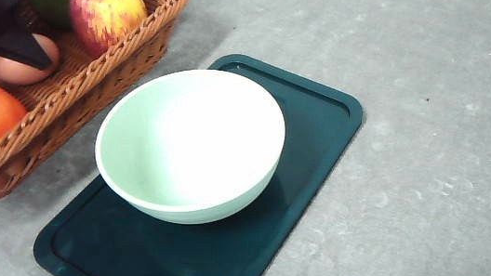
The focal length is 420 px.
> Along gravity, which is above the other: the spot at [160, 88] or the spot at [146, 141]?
the spot at [160, 88]
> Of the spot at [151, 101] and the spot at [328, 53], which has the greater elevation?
the spot at [151, 101]
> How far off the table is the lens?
28.9 centimeters
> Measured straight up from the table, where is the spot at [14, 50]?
6.7 centimeters
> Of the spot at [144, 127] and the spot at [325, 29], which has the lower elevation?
the spot at [325, 29]
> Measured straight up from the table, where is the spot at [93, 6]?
7.5 centimeters
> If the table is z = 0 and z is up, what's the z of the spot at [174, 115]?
3.9 centimeters
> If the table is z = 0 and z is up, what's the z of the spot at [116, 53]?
6.2 centimeters
